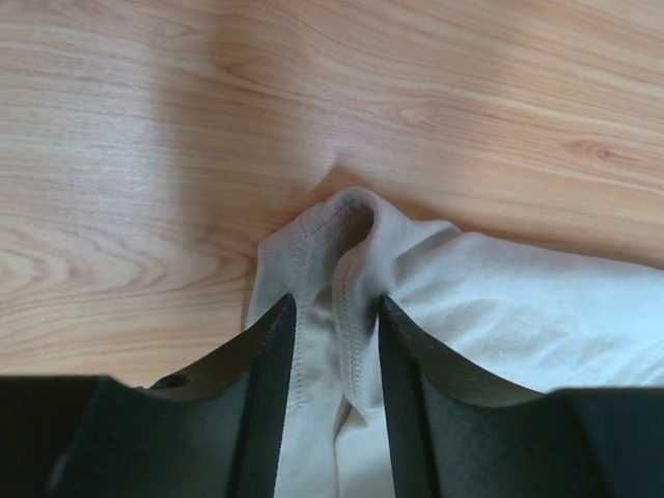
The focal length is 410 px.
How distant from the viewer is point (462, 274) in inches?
6.12

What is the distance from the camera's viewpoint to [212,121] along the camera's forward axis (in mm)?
118

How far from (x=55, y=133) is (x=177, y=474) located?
0.332 feet

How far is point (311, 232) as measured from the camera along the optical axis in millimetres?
137

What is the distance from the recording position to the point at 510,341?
18.6cm

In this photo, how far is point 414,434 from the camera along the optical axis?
7.8 cm

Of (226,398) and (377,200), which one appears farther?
(377,200)

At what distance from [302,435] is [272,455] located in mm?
94

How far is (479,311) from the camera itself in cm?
17.1

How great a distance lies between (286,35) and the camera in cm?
11.3

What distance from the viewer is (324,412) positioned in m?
0.184

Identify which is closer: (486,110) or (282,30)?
(282,30)

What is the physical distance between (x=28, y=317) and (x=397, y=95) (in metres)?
0.140

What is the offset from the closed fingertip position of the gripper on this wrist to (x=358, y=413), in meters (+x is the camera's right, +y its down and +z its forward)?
(0.010, 0.053, 0.035)

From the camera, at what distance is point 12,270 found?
0.402ft

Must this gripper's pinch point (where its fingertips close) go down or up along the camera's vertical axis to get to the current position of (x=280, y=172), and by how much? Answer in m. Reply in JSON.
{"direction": "up", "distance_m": 0.046}

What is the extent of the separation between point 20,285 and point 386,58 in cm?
13.4

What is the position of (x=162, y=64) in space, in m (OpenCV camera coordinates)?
(-0.047, -0.050, 0.108)

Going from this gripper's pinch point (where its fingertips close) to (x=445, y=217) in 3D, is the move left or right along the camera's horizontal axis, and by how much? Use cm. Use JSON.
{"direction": "right", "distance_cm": 4.2}

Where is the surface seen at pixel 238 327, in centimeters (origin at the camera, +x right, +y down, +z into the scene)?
(-3.8, 2.9, 15.4)

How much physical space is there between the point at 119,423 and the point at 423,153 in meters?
0.126

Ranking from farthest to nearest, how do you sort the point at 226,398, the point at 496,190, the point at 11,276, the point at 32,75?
the point at 496,190 → the point at 11,276 → the point at 32,75 → the point at 226,398

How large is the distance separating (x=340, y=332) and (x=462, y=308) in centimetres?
5.5

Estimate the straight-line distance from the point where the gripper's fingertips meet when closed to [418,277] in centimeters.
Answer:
3.3

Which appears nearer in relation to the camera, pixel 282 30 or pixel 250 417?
pixel 250 417

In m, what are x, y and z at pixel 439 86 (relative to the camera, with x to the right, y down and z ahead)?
(0.033, -0.054, 0.131)

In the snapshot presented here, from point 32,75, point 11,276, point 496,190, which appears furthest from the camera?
point 496,190
